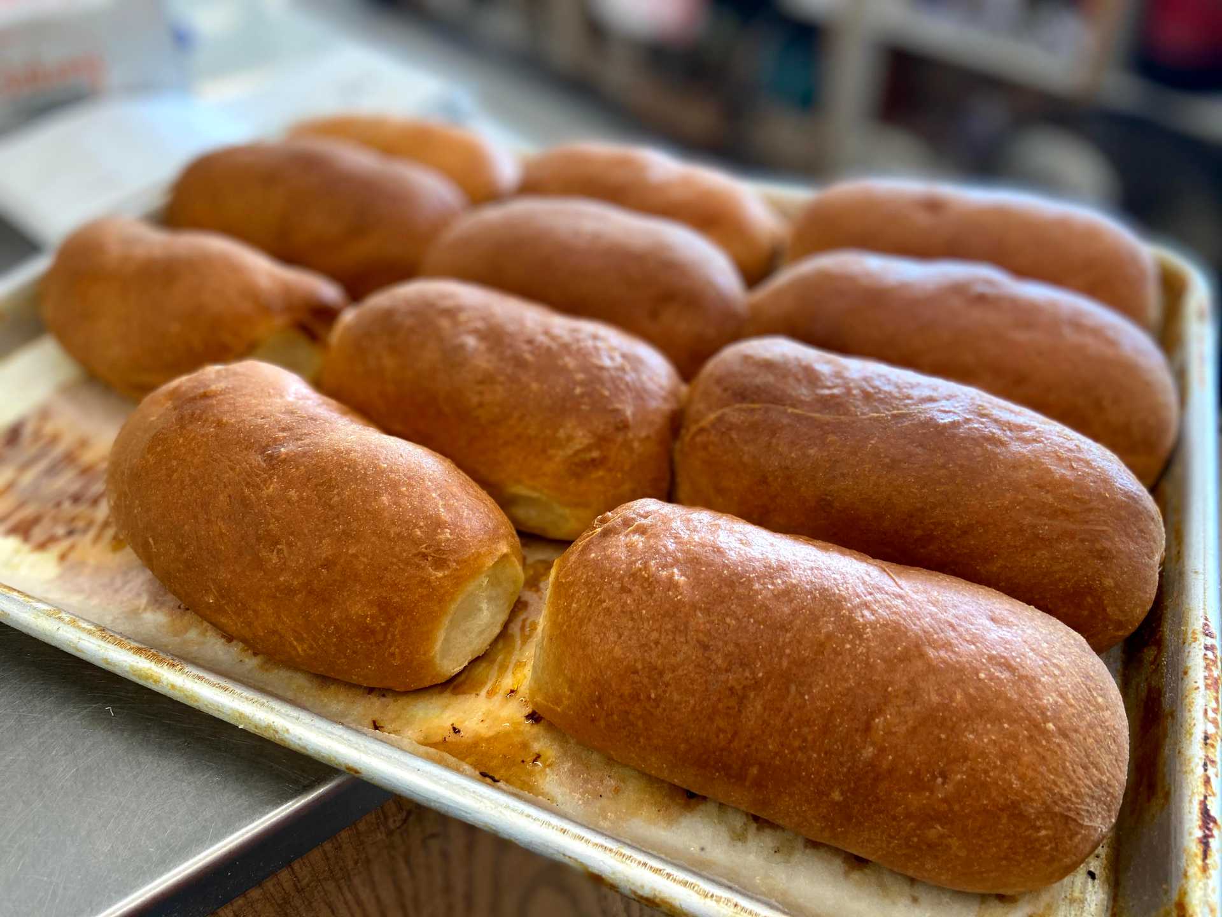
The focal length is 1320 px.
1. The golden brown bread roll @ x=836, y=696 to the surface at x=564, y=393, how far?
The distance of the golden brown bread roll @ x=836, y=696 from the surface at x=564, y=393 is about 12.2 centimetres.
2. How far is the golden brown bread roll @ x=836, y=696 from me, looking through this camera?
The camera sees the golden brown bread roll @ x=836, y=696 at a depth of 30.1 centimetres.
3. As seen in the photo, which lies farther from the camera: the surface at x=730, y=580 or the surface at x=564, y=393?
In terms of distance to the camera, between the surface at x=730, y=580 and the surface at x=564, y=393 the larger belongs to the surface at x=564, y=393.
4. Say whether the surface at x=498, y=344 is located less than 50 centimetres from the camera that shot this. Reply YES or NO.
YES
5. How far does the surface at x=191, y=437 lie from the point of view of this shot?
The surface at x=191, y=437 appears at a camera distance of 35.6 centimetres.
6. Could you work out the distance between the surface at x=191, y=437 and the surface at x=730, y=580?
Measured in 3D, the distance from the surface at x=191, y=437 to the surface at x=730, y=580 is 15.1 centimetres.
